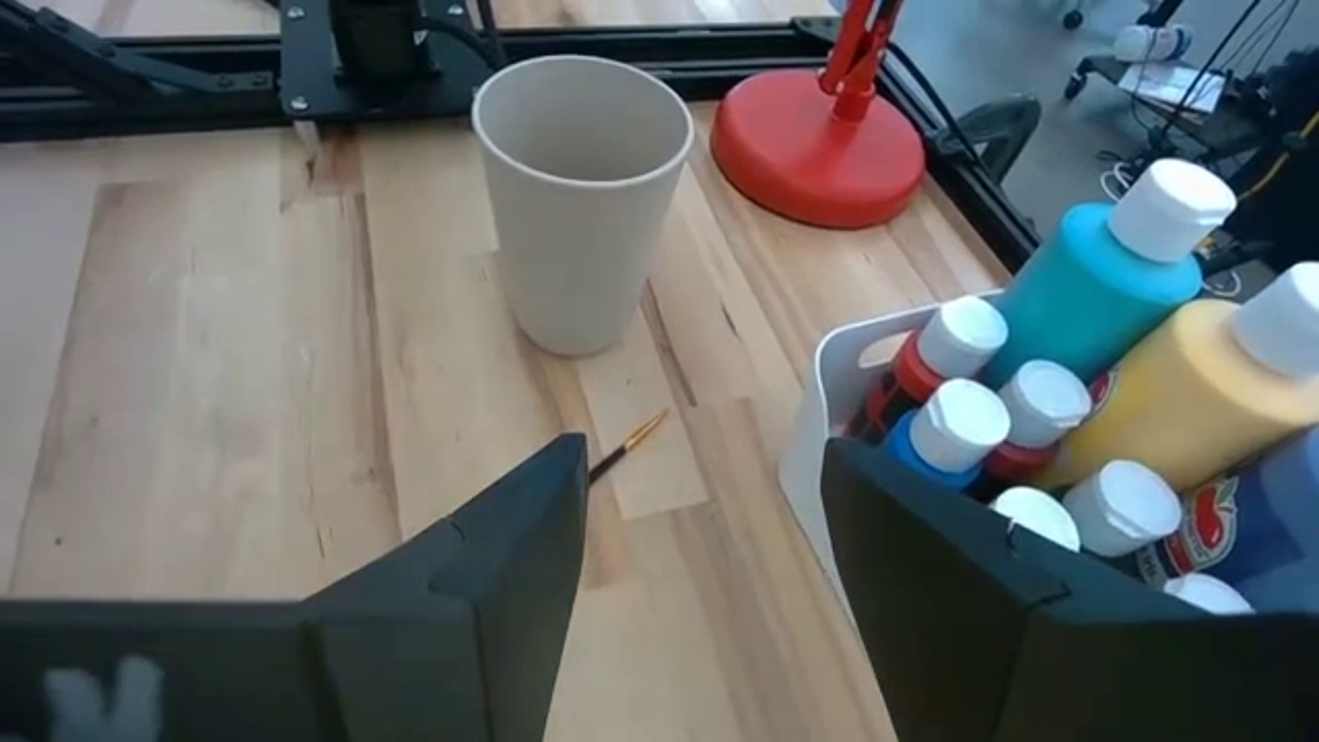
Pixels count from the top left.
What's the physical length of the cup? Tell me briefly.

Estimated 12.7 cm.

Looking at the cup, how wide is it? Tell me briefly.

roughly 7.7 cm

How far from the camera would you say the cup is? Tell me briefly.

Close to 24.5 cm.

